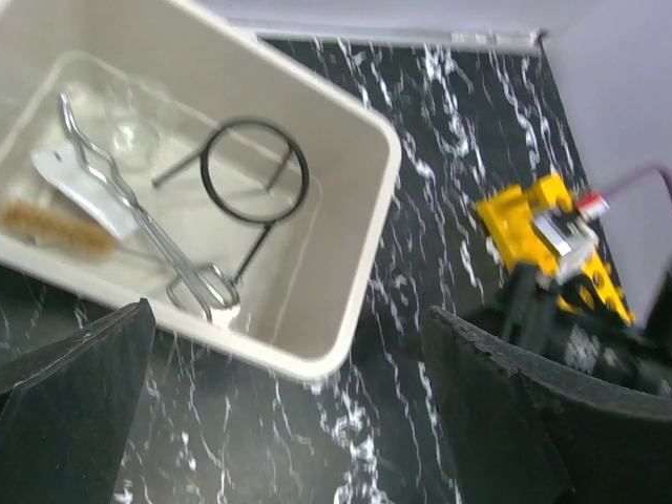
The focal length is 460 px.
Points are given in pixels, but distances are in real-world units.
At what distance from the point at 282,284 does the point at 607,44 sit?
2.128 feet

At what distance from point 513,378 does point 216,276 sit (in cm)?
35.4

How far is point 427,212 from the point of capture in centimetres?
56.5

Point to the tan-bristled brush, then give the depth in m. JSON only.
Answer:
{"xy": [54, 229], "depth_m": 0.341}

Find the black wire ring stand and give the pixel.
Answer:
(258, 222)

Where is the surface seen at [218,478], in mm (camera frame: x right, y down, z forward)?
(-101, 196, 381)

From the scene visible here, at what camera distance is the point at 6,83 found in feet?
0.947

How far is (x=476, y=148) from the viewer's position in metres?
0.634

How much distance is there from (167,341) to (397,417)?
0.250 meters

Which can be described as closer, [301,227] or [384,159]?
[384,159]

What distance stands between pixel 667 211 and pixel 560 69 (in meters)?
0.274

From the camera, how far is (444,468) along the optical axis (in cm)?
49.5

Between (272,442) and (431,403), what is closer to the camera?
(272,442)

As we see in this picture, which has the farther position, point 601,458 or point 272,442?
point 272,442

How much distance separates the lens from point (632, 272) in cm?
72.7

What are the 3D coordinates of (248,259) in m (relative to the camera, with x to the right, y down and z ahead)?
(-0.084, 0.007, 0.426)

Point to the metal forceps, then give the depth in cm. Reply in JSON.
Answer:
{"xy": [161, 240], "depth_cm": 38.6}

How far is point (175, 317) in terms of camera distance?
0.253 metres

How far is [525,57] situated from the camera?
73.6 centimetres

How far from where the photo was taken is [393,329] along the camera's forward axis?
503mm
